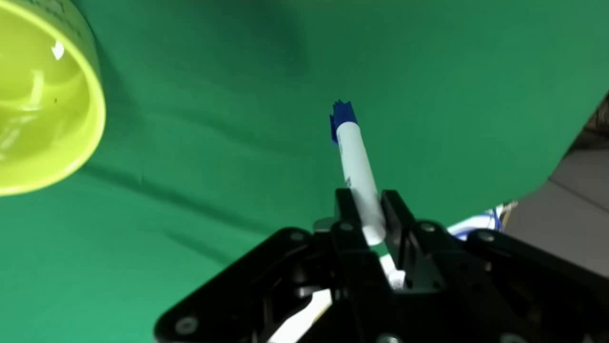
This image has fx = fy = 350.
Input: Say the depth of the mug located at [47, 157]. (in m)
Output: It's roughly 0.181 m from the lens.
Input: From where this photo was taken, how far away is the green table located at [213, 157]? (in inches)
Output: 12.0 in, roughly.
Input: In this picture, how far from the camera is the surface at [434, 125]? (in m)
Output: The camera is 0.431 m from the surface at [434, 125].
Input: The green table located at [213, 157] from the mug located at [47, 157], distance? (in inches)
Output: Roughly 5.3 in.
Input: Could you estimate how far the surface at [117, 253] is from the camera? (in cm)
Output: 31.0 cm or so.
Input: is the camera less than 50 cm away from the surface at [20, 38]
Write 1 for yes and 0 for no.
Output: 1
